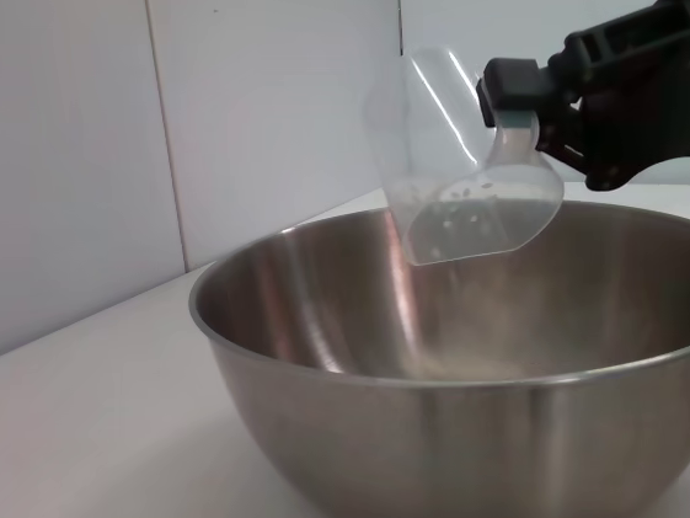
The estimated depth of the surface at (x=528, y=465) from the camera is 22.2 cm.
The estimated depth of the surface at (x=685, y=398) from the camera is 22.4 cm.
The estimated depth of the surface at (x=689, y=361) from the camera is 21.6 cm.
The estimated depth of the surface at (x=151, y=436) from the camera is 37.4 cm.
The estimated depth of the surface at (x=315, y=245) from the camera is 39.3 cm.
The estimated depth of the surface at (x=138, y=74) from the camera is 56.6 cm.
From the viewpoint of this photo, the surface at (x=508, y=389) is 20.9 cm away.
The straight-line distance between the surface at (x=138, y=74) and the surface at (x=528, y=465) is 44.9 cm.
